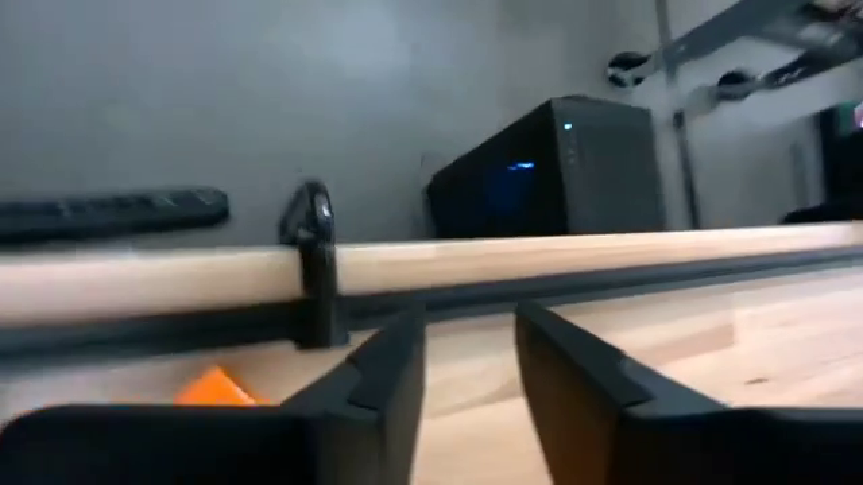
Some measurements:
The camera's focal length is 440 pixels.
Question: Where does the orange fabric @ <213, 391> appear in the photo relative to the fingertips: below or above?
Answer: below

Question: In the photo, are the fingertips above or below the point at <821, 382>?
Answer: above

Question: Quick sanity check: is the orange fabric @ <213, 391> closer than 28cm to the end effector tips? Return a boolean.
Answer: true

